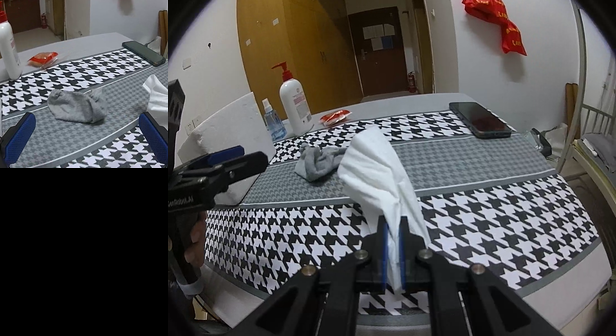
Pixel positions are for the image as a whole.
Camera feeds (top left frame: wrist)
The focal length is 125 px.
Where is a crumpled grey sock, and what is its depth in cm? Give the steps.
Position in the image: (77, 107)
Opposite edges: (76, 91), (77, 122)
Span in pixels = sqrt((77 - 76)^2 + (122 - 91)^2) = 31 px
True span ≈ 5.4 cm
Depth = focal length * true span / span in pixels = 125 * 5.4 / 31 = 21.8 cm
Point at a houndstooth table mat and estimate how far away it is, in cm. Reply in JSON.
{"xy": [85, 162], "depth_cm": 14.5}
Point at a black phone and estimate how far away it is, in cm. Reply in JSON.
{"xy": [144, 53], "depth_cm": 38.3}
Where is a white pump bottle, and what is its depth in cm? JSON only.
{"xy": [8, 44], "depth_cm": 23.5}
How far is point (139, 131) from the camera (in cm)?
18.2
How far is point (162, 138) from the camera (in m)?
0.066
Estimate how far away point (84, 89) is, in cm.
26.5
